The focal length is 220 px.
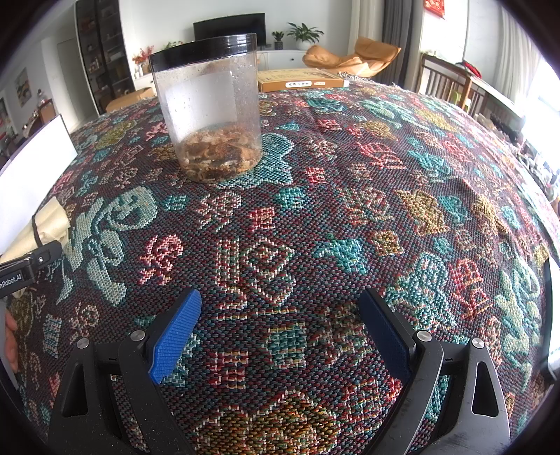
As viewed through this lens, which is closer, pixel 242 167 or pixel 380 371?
pixel 380 371

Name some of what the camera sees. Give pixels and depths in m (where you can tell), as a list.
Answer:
- lidded clear jar (210, 112)
- patterned woven cloth (350, 210): 0.156 m

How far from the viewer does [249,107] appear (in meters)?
0.147

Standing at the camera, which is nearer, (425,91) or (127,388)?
(127,388)

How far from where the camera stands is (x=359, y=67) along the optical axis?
1.250 m

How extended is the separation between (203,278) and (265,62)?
2733 mm

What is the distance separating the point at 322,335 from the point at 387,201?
0.119 meters

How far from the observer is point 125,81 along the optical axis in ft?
6.051

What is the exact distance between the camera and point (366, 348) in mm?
97

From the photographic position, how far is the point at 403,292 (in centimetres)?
11.4

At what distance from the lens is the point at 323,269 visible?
12.7 cm

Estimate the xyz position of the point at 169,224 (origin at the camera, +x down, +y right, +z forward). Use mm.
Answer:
(-6, -83, 153)

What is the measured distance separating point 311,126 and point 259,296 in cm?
21.3

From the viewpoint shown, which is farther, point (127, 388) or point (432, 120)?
point (432, 120)

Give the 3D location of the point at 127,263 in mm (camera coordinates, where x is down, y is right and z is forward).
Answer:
(23, -111, 132)

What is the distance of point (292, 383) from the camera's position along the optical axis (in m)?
0.088

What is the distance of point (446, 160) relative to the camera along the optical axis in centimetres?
20.8

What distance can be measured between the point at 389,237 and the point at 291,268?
7.5 centimetres
